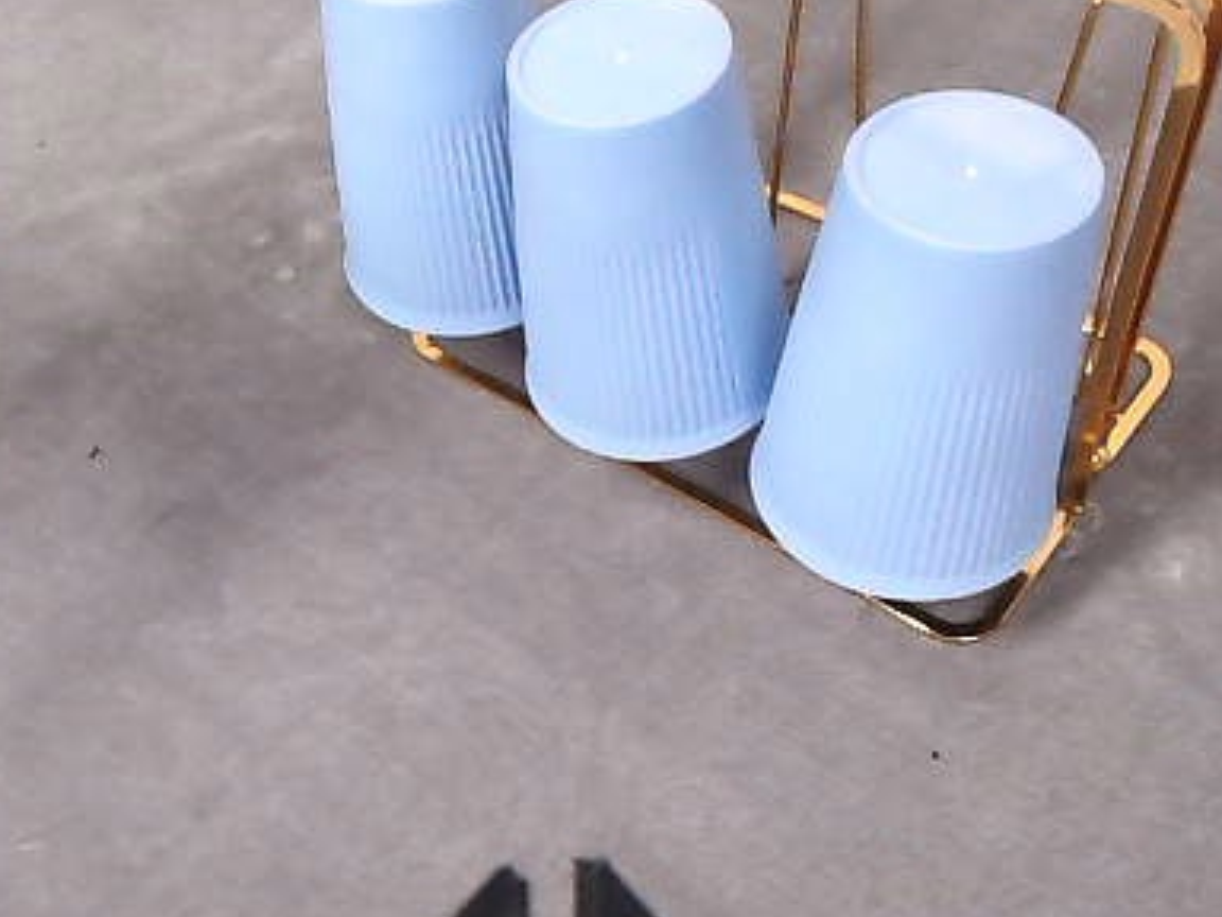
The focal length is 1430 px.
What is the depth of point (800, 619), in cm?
42.6
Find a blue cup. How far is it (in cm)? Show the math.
Position in the image: (918, 421)
Edges: (885, 593), (971, 90)
Apparent size = sqrt((971 - 885)**2 + (593 - 90)**2) = 510 px
Real size ~ 12.4 cm
Depth = focal length * real size / apparent size = 1430 * 12.4 / 510 = 34.8 cm
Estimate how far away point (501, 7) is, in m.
0.382
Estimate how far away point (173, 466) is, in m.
0.496
